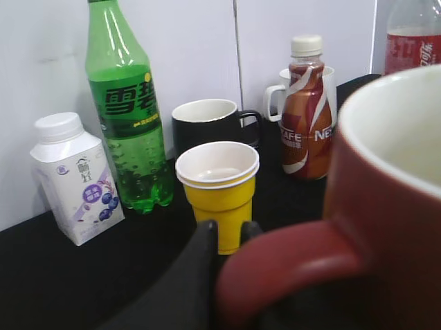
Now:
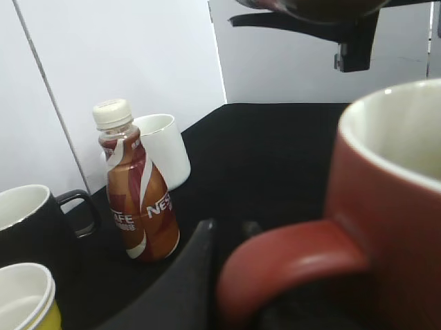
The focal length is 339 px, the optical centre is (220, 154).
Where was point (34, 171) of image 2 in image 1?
[211, 93]
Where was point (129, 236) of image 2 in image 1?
[291, 153]
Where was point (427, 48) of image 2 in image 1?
out of view
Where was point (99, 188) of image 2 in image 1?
[250, 122]
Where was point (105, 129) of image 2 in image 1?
[298, 56]
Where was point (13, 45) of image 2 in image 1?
out of view
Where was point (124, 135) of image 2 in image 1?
[312, 65]
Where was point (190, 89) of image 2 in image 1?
[341, 51]
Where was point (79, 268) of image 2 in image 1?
hidden
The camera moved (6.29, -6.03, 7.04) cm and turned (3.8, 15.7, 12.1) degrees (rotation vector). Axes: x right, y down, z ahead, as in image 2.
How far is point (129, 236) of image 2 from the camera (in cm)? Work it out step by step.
In image 1: (291, 153)
Lens distortion: small
Without the rotation = (291, 153) rotated by (-3.8, -15.7, -12.1) degrees = (198, 170)
Shift in x = 198 − 129 = 69 px
Pixels from centre = 198 − 220 = -22 px
Depth = (focal length × move right − pixels from centre × move ahead) ÷ shift = (339 × 6.29 − (-22) × 7.04) ÷ 69 = (2132.31 − (-154.88)) ÷ 69 = 2287.19 ÷ 69 = 33.1 cm
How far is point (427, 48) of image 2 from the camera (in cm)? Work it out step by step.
In image 1: out of view, so can't triangulate
Depth ≈ 55.2 cm
